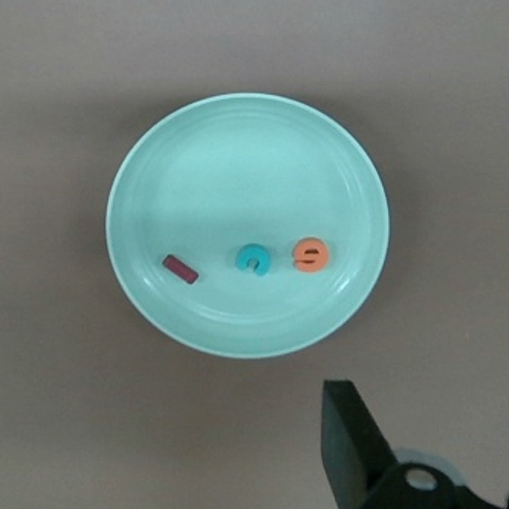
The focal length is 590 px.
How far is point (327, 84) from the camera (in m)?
0.41
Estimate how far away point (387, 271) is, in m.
0.44
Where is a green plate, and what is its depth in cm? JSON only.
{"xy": [237, 170], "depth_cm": 42.6}
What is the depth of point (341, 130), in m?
0.39
